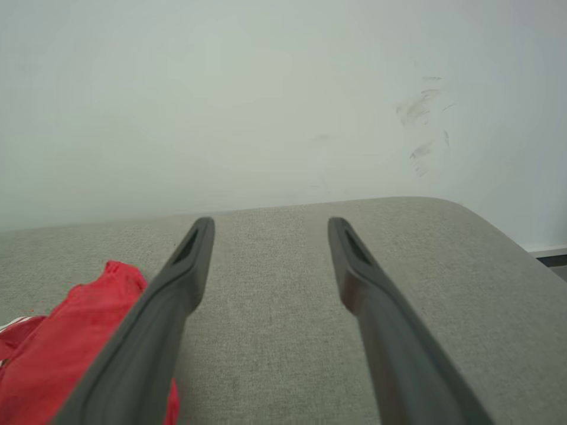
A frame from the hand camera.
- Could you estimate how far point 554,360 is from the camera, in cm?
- 22.9 centimeters
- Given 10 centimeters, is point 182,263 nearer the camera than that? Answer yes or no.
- Yes
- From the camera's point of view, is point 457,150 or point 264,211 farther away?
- Point 457,150
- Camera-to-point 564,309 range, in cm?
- 27.5 centimeters
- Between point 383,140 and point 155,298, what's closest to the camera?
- Point 155,298
